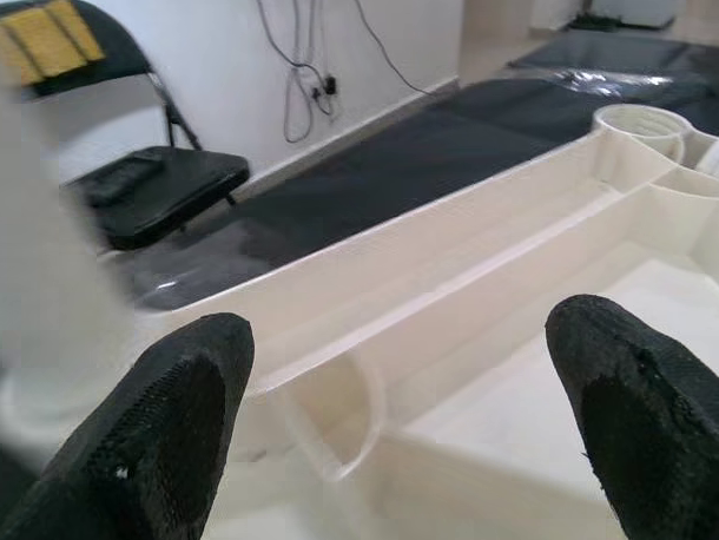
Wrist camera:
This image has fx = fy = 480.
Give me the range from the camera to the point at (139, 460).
around 0.062 meters
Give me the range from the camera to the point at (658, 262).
around 0.250 meters
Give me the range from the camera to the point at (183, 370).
around 0.073 meters
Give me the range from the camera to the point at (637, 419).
around 0.071 meters
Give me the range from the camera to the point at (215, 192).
around 0.970 meters
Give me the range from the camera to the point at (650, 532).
around 0.068 meters
